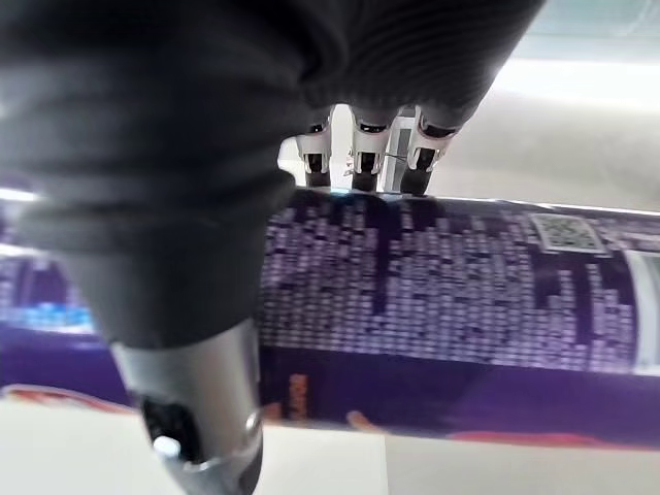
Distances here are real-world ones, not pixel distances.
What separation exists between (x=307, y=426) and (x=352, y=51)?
93 millimetres

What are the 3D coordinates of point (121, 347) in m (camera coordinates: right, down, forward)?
(-0.039, 0.017, 0.061)

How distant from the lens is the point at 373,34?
5.7cm

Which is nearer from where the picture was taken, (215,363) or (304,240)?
(215,363)

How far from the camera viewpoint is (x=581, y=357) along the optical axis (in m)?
0.081

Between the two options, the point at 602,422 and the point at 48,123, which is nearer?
the point at 48,123

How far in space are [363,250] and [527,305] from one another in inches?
1.82

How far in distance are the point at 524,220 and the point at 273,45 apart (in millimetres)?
91

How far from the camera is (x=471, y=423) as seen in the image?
3.36 inches

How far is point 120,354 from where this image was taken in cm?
6.2

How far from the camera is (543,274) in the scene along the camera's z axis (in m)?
0.087

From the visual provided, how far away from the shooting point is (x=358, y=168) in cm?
14.2

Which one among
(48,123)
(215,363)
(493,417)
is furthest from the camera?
(493,417)

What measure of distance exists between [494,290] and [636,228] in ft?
0.181

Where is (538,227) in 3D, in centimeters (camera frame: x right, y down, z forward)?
(6.7, -1.0, 9.8)

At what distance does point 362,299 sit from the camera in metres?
0.086

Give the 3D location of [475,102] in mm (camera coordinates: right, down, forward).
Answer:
(41, -41, 83)

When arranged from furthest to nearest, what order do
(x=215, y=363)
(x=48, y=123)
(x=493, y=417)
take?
(x=493, y=417)
(x=215, y=363)
(x=48, y=123)

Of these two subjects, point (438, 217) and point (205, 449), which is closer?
point (205, 449)

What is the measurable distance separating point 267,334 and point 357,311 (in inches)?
0.98

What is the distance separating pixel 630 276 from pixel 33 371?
0.168 meters

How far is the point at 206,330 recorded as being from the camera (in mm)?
62

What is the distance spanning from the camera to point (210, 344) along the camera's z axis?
0.202ft
